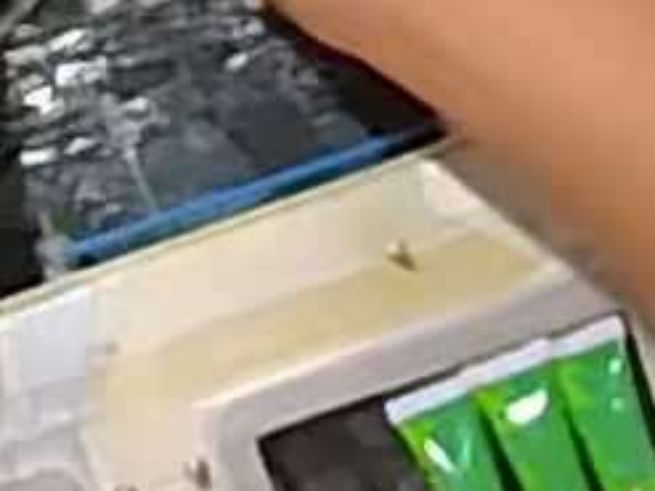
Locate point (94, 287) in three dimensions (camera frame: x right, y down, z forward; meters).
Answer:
(-0.053, 0.010, 0.464)

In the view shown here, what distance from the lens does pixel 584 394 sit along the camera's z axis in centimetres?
46.2

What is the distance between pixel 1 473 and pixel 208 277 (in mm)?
65

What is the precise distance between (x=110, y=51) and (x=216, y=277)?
7.2 centimetres

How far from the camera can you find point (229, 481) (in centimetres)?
45.9

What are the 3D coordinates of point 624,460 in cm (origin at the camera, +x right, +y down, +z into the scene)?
(6.6, 4.8, 46.0)

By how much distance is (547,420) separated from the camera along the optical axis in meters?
0.462

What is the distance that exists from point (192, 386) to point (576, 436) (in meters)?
0.087

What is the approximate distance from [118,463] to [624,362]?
0.116 meters

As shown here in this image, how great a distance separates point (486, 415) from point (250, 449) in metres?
0.054

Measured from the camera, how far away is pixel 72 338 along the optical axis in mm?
463

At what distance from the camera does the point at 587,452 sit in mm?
460

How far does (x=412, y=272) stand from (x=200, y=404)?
0.056m

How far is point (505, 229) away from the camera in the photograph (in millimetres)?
458

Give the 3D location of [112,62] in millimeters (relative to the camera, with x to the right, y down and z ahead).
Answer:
(-53, -45, 501)

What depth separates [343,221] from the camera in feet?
1.515

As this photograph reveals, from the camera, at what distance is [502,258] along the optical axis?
457 millimetres

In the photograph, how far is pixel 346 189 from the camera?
46.3cm
